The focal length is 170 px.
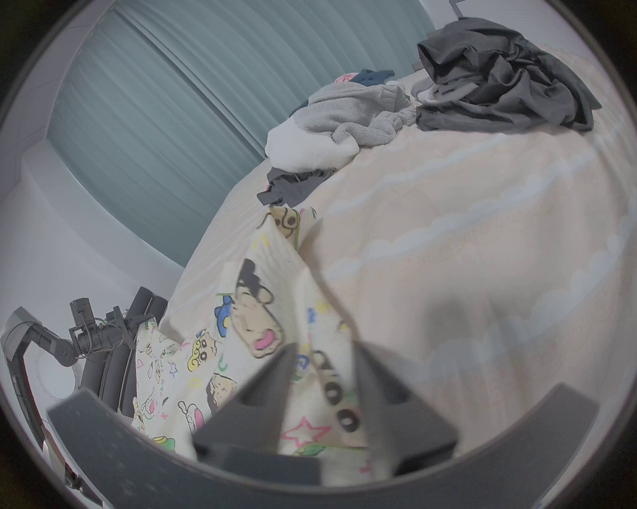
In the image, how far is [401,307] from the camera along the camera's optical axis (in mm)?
87

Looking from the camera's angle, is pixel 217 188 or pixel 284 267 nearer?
pixel 284 267

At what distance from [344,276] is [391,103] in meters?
0.29

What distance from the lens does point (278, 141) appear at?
0.23 m

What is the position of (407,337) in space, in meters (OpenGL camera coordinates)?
(0.045, -0.042, -0.076)

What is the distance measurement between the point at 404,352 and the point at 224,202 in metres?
0.99

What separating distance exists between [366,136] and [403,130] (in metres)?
0.06

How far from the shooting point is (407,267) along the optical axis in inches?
3.86

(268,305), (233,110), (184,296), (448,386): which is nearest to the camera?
(448,386)

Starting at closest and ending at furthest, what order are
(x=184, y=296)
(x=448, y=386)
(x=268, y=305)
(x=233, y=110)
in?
(x=448, y=386) → (x=268, y=305) → (x=184, y=296) → (x=233, y=110)

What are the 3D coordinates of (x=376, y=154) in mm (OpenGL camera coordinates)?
(78, 135, -205)

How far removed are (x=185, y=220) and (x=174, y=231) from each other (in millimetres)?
213

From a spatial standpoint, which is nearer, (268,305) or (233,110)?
(268,305)

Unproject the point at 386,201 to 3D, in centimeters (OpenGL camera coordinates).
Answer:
(5.9, 4.6, -14.1)

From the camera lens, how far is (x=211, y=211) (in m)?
1.43

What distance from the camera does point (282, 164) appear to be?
23.9 cm

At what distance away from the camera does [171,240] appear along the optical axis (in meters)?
1.51

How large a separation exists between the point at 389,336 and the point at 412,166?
0.16 meters

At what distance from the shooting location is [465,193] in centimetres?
10.1

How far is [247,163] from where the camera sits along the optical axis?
1.18 m

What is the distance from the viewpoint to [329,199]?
193 millimetres

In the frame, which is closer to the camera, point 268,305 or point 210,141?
point 268,305
